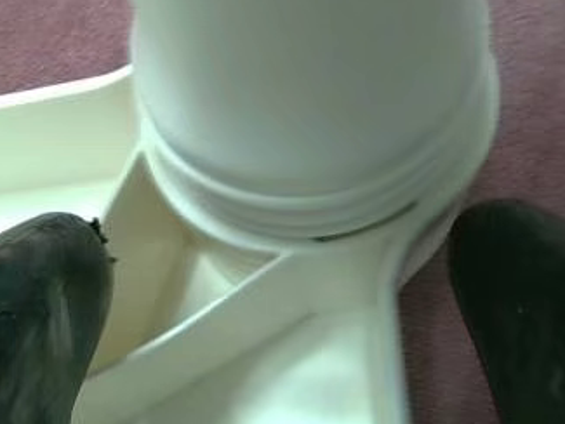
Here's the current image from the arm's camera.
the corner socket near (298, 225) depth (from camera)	100 mm.
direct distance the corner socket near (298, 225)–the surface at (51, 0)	132 mm.
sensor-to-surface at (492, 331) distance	91 mm.
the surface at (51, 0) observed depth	195 mm.
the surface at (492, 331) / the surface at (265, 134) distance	37 mm.
